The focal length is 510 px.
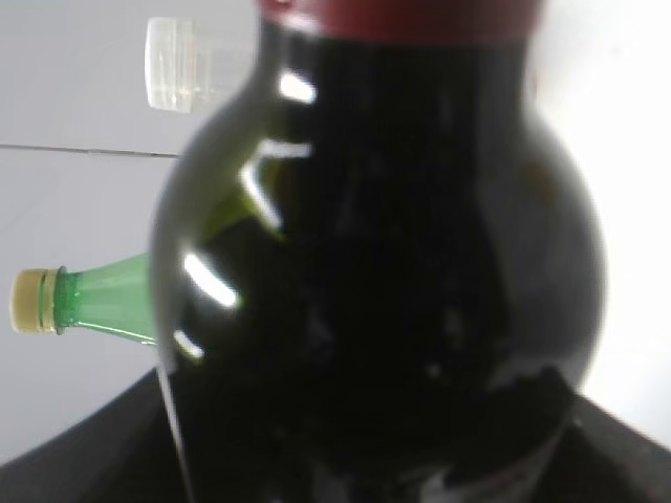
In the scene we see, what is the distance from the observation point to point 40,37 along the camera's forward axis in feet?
1.240

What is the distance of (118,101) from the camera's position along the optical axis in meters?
0.411

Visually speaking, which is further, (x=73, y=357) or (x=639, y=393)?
(x=73, y=357)

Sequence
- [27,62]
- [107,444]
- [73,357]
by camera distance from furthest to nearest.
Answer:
[73,357] → [27,62] → [107,444]

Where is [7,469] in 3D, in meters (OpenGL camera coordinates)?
(-0.043, -0.030, -0.067)

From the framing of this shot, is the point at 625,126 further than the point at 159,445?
Yes

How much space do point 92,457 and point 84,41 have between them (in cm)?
39.3

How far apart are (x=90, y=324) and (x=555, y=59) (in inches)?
9.91

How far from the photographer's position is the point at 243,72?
24.5 cm

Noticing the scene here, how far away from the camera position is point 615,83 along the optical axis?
0.672 feet

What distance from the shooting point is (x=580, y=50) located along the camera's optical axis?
223 mm

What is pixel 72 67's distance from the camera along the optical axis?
393mm

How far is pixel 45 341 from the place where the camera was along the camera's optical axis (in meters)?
0.470

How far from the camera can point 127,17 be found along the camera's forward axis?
386 millimetres

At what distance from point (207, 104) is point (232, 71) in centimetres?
1.9

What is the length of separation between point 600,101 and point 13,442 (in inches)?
22.39

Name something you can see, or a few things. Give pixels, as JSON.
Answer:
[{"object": "wine bottle", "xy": [379, 262]}]

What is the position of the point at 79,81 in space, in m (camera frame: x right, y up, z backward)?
(-0.199, 0.119, -0.398)
